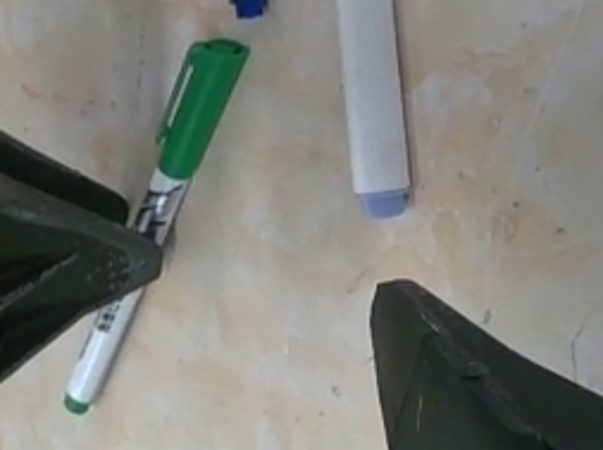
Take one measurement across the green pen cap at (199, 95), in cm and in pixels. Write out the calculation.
True span: about 4.2 cm
Endpoints: (166, 175), (224, 39)
Span in pixels = sqrt((224 - 166)^2 + (175 - 39)^2) = 148 px
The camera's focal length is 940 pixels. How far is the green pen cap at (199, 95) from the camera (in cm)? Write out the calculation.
Depth = focal length * true span / span in pixels = 940 * 4.2 / 148 = 26.7 cm
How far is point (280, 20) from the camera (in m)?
0.240
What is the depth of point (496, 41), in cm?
20.0
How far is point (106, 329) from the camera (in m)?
0.294
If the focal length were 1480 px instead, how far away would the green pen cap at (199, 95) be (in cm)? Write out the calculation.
Depth = focal length * true span / span in pixels = 1480 * 4.2 / 148 = 42.0 cm
